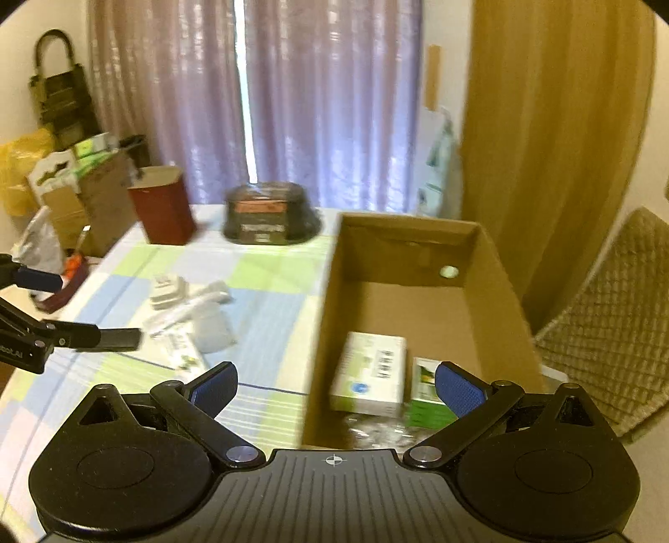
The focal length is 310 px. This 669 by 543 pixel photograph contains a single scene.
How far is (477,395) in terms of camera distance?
3.55 inches

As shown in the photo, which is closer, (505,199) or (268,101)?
(505,199)

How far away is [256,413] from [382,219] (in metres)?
0.305

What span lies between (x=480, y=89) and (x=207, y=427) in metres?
0.668

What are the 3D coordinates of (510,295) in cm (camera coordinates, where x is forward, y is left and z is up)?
(31.0, -19.7, -0.6)

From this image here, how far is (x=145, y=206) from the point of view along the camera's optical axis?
53.8cm

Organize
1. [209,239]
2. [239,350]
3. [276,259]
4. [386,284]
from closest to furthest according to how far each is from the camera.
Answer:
[239,350] → [386,284] → [276,259] → [209,239]

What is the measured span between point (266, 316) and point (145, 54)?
1647 mm

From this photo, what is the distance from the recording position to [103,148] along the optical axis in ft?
3.512

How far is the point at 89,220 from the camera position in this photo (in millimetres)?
953

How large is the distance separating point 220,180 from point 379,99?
94.1 cm

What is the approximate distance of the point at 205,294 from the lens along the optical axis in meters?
0.471

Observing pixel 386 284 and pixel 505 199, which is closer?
pixel 386 284

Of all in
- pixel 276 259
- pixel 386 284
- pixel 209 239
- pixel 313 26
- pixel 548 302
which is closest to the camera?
pixel 386 284

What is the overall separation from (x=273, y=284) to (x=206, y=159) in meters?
1.319

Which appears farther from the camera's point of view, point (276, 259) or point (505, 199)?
point (505, 199)

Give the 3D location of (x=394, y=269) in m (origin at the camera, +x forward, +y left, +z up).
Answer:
(0.486, -0.096, 0.031)

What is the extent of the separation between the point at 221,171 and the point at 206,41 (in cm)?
73.1

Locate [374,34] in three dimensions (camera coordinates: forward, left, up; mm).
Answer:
(987, -174, 1081)

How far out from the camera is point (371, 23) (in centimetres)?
95.3

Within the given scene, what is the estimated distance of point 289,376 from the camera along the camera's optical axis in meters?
0.389

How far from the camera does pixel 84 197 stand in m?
0.899

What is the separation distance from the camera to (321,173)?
1523 mm
